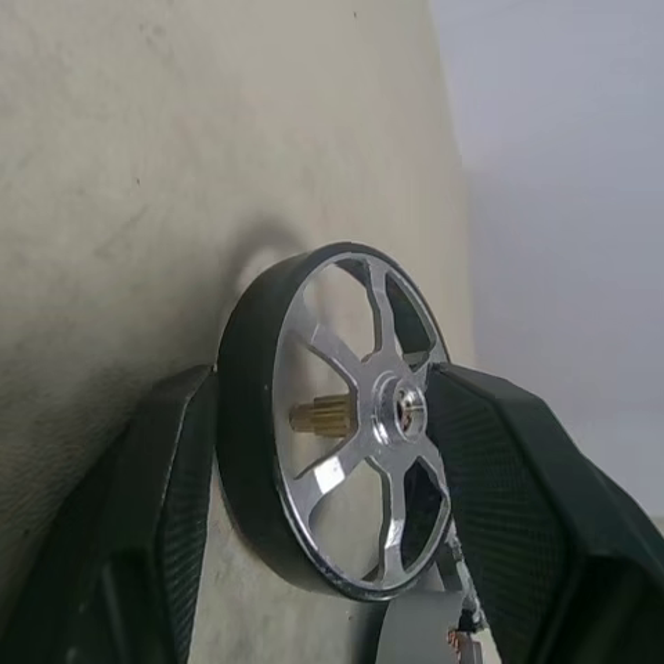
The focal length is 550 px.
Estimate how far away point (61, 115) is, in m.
0.084
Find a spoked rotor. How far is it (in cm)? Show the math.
Pixel: (331, 473)
Edge pixels: (327, 247), (337, 591)
Span in the image = sqrt((337 - 327)^2 + (591 - 247)^2) = 344 px
True span: about 7.4 cm
Distance = focal length * true span / span in the image = 550 * 7.4 / 344 = 11.8 cm
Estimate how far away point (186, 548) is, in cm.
7.4
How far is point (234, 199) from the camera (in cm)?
12.8
